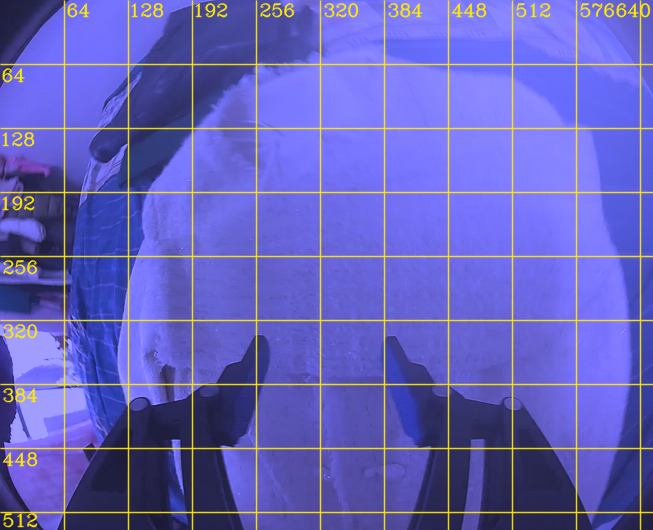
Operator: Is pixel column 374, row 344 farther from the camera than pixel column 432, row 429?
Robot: yes
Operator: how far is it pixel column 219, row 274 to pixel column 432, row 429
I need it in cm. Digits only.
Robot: 15.4
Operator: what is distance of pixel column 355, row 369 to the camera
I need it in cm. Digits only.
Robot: 13.8
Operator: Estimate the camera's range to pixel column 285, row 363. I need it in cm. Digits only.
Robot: 14.6
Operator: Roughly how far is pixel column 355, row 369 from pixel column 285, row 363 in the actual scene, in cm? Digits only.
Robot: 4.2
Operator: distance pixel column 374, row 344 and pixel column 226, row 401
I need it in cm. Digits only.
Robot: 9.0
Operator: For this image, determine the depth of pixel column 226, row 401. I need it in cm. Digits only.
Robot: 7.0
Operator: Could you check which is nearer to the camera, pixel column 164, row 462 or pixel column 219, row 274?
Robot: pixel column 164, row 462
